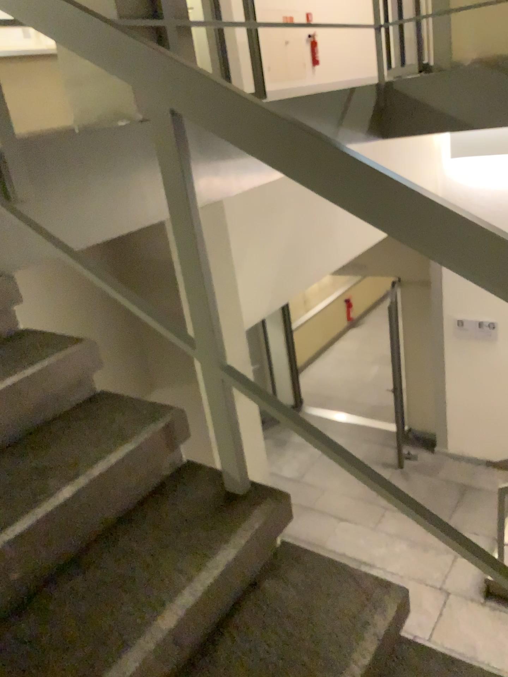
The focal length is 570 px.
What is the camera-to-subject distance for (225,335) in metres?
2.70

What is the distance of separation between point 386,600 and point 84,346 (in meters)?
0.99

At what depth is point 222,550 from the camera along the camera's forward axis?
1177mm

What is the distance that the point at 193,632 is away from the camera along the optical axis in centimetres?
111

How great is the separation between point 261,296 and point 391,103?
1.61 m

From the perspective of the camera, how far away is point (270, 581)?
127cm

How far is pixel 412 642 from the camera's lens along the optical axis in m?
1.28

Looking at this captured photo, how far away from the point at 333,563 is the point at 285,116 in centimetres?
99

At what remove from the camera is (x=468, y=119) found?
3.41 m

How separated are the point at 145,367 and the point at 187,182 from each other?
1563mm

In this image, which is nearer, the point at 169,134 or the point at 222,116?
the point at 222,116

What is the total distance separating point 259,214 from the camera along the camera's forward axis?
3217mm

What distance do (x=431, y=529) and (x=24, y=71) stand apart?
156cm

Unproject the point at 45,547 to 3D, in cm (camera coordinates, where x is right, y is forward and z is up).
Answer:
(-42, 115, -44)

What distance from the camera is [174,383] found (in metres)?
2.58

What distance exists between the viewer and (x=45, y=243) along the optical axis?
5.23ft

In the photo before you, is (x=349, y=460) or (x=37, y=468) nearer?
(x=349, y=460)

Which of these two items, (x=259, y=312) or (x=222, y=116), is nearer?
(x=222, y=116)

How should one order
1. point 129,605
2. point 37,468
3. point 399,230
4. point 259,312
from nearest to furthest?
1. point 399,230
2. point 129,605
3. point 37,468
4. point 259,312

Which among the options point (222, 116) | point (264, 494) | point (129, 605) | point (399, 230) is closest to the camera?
point (399, 230)

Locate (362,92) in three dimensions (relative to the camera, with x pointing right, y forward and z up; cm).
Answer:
(67, 347, 146)

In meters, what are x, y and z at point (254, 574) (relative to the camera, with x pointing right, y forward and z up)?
(0.00, 1.26, -0.54)

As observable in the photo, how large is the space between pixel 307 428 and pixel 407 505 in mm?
242
